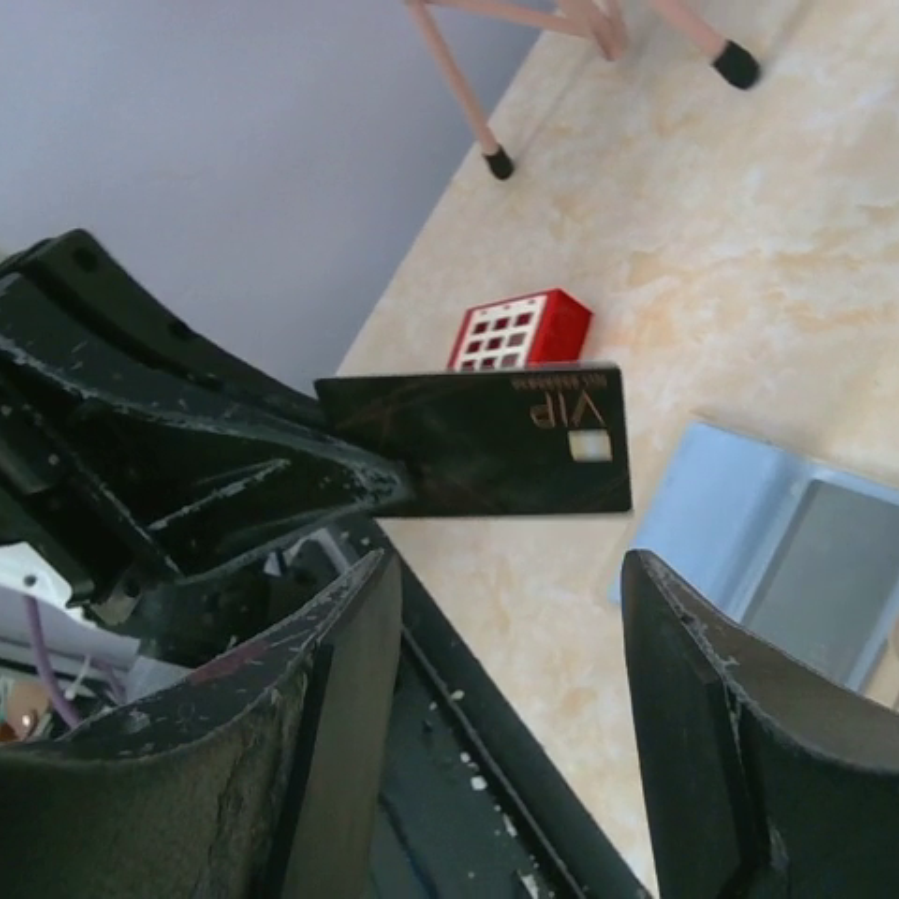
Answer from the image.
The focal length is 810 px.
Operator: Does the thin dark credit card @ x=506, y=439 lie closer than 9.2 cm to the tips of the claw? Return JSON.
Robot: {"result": true}
